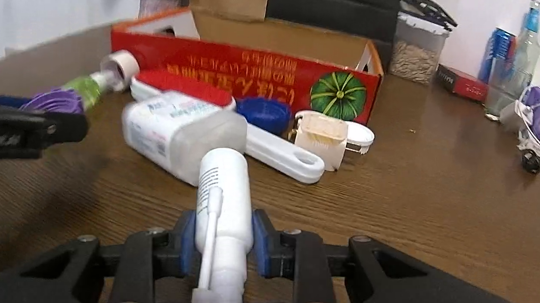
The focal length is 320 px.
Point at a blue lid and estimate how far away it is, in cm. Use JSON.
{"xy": [269, 115], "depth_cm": 30.4}
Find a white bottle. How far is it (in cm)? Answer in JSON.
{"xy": [174, 129], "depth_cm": 22.0}
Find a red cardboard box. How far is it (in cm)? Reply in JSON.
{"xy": [331, 72], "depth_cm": 30.5}
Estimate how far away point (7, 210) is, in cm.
19.1
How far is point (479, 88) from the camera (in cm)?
48.8
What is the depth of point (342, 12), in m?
0.539
